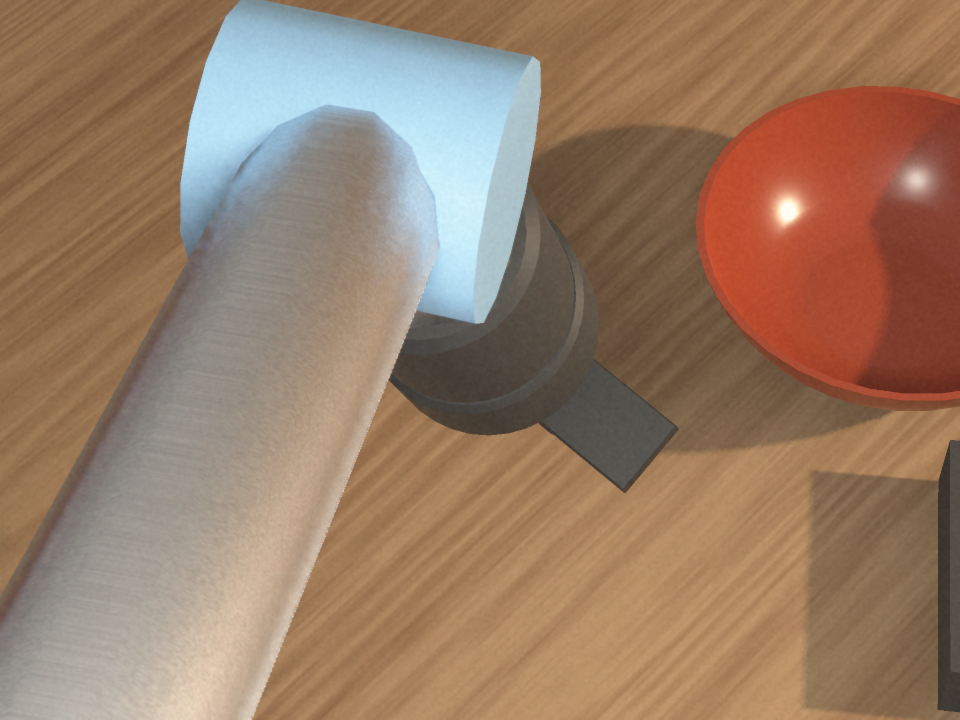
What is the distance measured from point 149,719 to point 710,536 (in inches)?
21.60

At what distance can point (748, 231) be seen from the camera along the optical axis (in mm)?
997

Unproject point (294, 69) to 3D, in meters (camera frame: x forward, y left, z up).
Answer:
(0.566, 0.039, 0.061)

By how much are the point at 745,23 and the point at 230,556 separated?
0.683 meters

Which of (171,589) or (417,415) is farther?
(417,415)

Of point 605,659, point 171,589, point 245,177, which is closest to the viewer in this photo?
point 171,589

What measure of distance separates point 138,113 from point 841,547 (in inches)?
12.71

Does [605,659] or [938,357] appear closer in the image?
[605,659]

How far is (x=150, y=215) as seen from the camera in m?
1.016

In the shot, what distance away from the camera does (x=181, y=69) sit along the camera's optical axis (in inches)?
41.79

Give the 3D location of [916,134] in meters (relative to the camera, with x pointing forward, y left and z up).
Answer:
(1.012, -0.163, 0.084)

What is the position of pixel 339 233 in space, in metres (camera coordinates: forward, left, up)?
(0.522, 0.027, 0.024)

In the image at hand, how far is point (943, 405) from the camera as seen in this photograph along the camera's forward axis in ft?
3.044

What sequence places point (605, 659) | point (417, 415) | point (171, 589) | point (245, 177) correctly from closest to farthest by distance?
point (171, 589) → point (245, 177) → point (605, 659) → point (417, 415)

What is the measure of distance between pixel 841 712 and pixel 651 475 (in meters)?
0.111

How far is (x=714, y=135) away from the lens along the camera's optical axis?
1.048m

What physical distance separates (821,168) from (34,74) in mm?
308

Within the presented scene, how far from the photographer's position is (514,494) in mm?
945

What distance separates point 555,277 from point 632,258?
0.328m

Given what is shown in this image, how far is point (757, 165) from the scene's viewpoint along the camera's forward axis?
3.279 feet

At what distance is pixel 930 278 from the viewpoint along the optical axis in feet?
3.290

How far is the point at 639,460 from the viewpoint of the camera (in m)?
0.753

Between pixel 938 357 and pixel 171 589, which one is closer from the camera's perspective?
pixel 171 589
